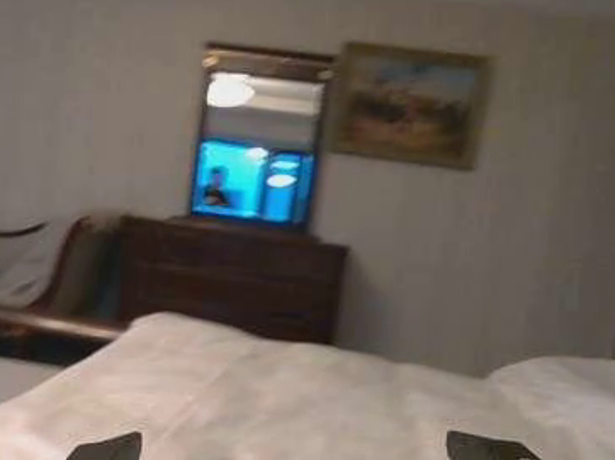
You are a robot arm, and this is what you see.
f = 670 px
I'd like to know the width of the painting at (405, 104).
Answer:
2.6 ft
